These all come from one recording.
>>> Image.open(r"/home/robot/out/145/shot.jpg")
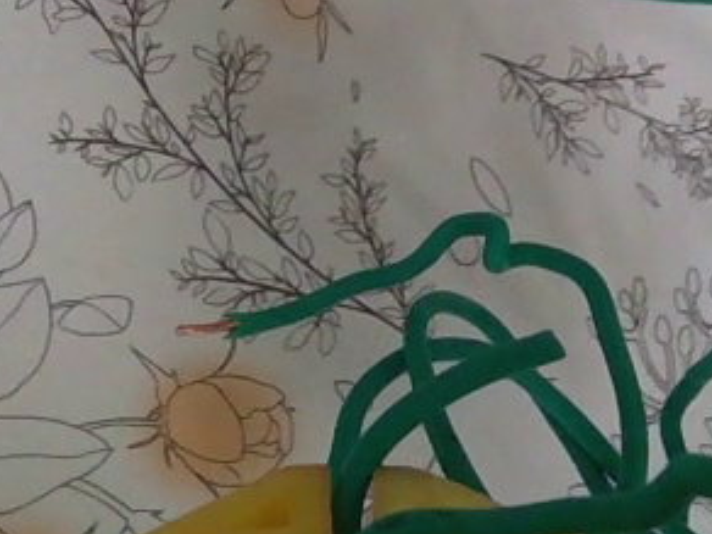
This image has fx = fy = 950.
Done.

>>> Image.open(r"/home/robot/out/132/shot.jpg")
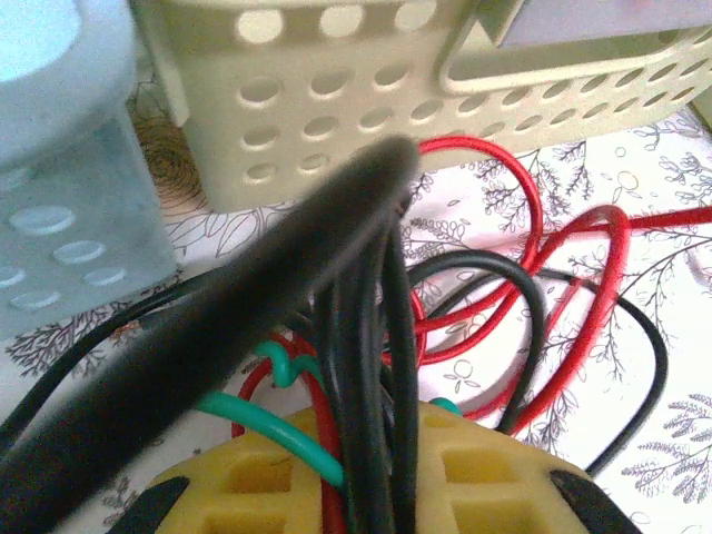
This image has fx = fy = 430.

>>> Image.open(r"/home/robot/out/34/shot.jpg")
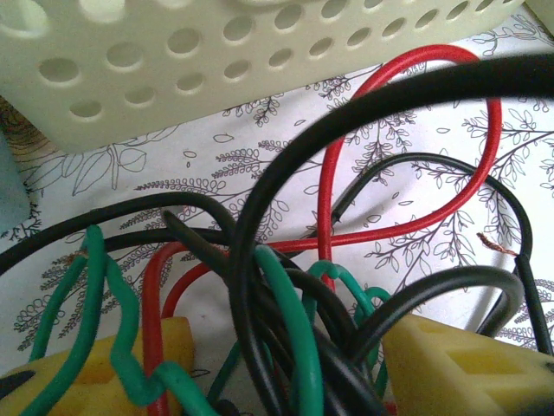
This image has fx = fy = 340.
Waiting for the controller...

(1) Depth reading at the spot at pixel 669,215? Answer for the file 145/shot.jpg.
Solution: The distance from the camera to the spot at pixel 669,215 is 170 millimeters.
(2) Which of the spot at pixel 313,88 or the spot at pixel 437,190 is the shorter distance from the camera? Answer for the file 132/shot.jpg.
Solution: Between the spot at pixel 313,88 and the spot at pixel 437,190, the lens is nearest to the spot at pixel 313,88.
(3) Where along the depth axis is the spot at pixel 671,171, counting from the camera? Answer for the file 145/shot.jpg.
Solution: Measured from the camera, the spot at pixel 671,171 is 171 millimeters away.
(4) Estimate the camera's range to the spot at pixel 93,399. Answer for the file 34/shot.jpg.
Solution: The photo places the spot at pixel 93,399 at a depth of 57 millimeters.
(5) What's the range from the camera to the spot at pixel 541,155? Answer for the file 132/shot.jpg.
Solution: The depth of the spot at pixel 541,155 is 169 millimeters.
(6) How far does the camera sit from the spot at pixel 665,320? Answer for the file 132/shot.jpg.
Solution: Relative to the camera, the spot at pixel 665,320 sits at a depth of 150 millimeters.
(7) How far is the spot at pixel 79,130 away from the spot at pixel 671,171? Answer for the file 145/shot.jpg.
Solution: The vector from the spot at pixel 79,130 to the spot at pixel 671,171 has a length of 103 millimeters.
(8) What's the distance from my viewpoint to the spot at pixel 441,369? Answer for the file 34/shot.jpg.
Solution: The range from the camera to the spot at pixel 441,369 is 62 millimeters.
